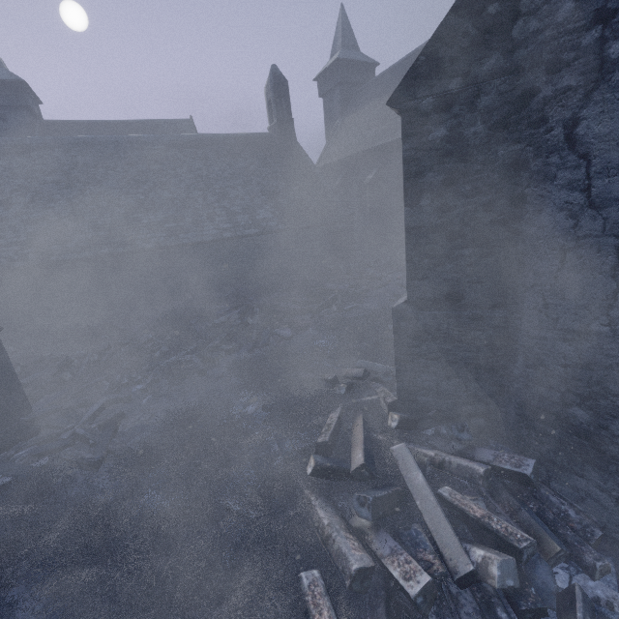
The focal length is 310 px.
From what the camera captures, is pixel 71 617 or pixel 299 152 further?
pixel 299 152

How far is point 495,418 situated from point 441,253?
2.39m

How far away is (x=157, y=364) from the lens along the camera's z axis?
27.7 feet

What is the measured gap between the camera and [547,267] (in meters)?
3.24

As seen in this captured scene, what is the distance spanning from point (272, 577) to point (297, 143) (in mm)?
23333

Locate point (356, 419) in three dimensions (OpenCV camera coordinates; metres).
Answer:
(0.79, 1.86, 5.24)

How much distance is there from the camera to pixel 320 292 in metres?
12.0

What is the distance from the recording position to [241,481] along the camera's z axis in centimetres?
439

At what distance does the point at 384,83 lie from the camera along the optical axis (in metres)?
23.5

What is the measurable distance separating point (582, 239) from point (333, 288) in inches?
397

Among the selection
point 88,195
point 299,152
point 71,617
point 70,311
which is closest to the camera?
point 71,617

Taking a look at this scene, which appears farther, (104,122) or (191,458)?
(104,122)

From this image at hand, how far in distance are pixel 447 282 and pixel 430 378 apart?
1.42 m

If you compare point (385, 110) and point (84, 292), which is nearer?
point (84, 292)

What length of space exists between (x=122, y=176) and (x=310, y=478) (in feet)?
60.7

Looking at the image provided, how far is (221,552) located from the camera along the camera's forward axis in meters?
3.38

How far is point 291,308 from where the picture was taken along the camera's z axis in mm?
10961

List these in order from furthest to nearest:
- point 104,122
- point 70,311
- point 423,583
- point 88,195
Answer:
1. point 104,122
2. point 88,195
3. point 70,311
4. point 423,583

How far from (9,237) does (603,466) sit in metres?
19.3

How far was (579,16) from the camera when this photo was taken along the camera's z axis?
2580mm

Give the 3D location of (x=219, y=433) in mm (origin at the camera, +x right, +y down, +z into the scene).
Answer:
(-1450, 1992, 4961)

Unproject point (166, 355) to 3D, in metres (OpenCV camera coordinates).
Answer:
(-4.12, 1.33, 8.95)

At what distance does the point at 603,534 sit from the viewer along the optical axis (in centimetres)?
321
